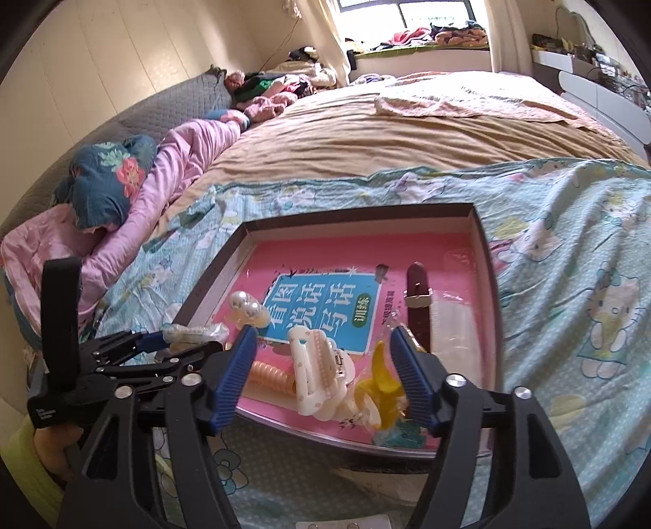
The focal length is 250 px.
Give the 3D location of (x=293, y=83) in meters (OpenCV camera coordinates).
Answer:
(-0.241, -1.476, 1.587)

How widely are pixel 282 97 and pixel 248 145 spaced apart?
0.78 m

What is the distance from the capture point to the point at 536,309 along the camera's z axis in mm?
149

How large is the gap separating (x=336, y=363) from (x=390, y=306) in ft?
0.25

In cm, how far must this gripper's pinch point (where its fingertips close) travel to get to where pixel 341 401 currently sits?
7.3

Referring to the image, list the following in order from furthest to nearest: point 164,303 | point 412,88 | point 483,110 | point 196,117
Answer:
point 196,117
point 412,88
point 483,110
point 164,303

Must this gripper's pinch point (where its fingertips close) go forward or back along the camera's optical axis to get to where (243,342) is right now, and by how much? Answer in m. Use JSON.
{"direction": "back", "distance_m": 0.027}

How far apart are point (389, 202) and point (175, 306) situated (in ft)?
1.08

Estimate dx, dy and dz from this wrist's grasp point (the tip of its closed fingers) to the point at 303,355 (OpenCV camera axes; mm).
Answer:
(-16, 29, 49)

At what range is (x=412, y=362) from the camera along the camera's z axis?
0.289ft

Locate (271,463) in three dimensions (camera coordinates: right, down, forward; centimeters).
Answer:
(-4.1, 15.2, 14.8)

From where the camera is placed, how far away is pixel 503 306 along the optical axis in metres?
0.17

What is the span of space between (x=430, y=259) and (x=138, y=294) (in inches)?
19.55

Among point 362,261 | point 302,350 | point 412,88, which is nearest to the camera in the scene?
point 302,350

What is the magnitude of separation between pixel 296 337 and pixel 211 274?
0.544 ft

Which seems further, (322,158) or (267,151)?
(267,151)

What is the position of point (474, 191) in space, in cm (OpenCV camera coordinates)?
(19.7, -10.0, 27.1)

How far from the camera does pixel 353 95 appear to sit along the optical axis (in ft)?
3.37

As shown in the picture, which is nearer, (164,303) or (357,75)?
(164,303)

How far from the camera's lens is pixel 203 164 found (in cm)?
88.0

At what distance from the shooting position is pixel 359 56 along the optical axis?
6.230 feet

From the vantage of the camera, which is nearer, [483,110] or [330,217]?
[330,217]

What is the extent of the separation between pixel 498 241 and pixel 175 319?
14.32 inches

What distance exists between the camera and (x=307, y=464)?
0.468 feet

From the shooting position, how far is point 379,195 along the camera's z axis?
1.104ft

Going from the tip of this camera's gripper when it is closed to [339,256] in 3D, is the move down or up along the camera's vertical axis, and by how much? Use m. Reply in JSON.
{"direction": "up", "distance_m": 0.049}

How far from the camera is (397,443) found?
0.13m
